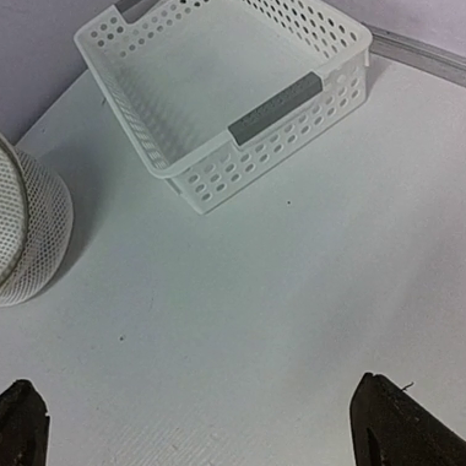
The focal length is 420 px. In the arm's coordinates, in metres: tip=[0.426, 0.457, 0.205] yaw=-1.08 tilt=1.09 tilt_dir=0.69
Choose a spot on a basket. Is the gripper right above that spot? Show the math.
Basket: at (222, 66)
Spot straight below the gripper: (307, 426)
Error right in the picture: about -0.043 m
Error up in the picture: about 0.370 m
Picture right, in the arm's axes = (cos(yaw), sin(yaw)) = (cos(-1.08), sin(-1.08)) = (0.471, -0.882)
Picture up, in the arm's axes = (-sin(yaw), cos(yaw)) = (0.882, 0.471)
Move = error right * picture right + error up * picture up = -0.043 * (0.471, -0.882) + 0.370 * (0.882, 0.471) = (0.306, 0.212) m
Target = tip + move = (0.426, 0.457) + (0.306, 0.212) = (0.732, 0.669) m
Length of the move = sqrt(0.306^2 + 0.212^2) = 0.372 m
Lined up (within 0.02 m)? 0.372 >= 0.02, so no
